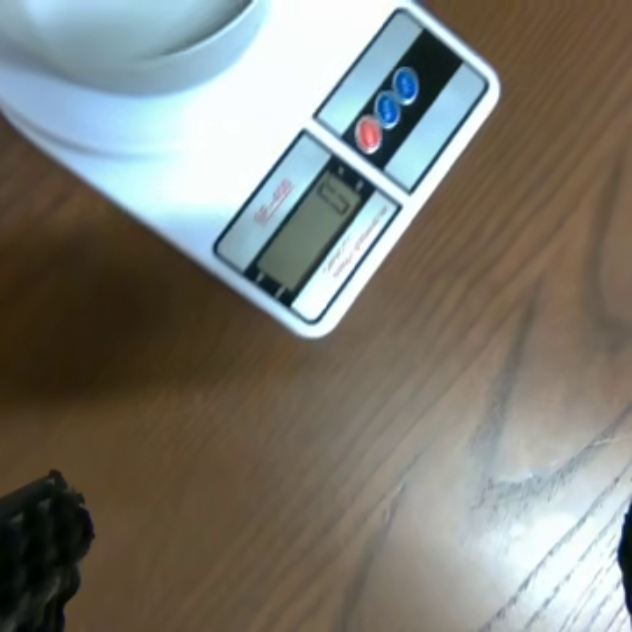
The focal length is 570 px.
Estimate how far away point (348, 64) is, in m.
0.25
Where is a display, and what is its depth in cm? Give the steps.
Location: (332, 201)
Endpoints: (274, 279), (344, 185)
Size in pixels = sqrt((344 - 274)**2 + (279 - 185)**2) = 117 px
Physical size ~ 5.2 cm
Distance from the camera = focal length * physical size / size in pixels = 570 * 5.2 / 117 = 25.3 cm
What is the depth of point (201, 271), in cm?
26.0
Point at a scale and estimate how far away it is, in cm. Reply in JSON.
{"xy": [267, 122], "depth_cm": 24.6}
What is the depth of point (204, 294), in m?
0.26
